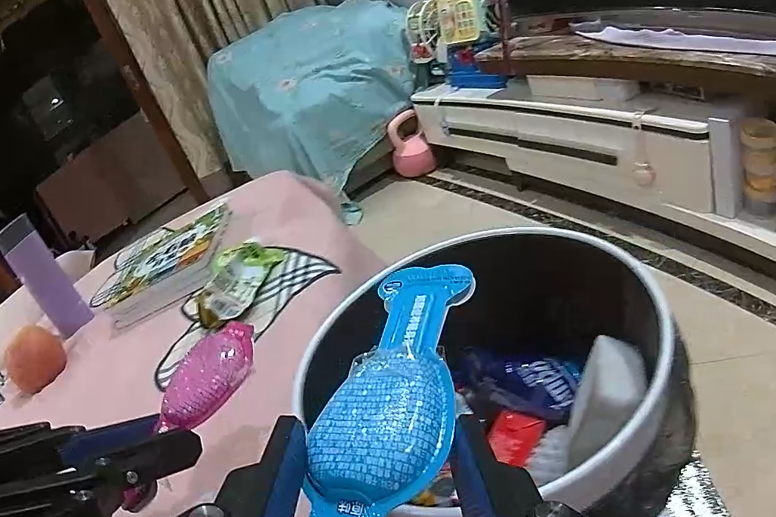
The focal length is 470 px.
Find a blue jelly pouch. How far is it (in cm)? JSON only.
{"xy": [383, 421], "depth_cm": 11.8}
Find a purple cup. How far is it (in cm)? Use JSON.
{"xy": [44, 278], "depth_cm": 55.0}
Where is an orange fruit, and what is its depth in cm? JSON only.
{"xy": [36, 357], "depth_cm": 49.1}
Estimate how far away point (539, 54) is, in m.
0.97
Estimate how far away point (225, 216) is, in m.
0.60
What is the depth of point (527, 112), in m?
1.12
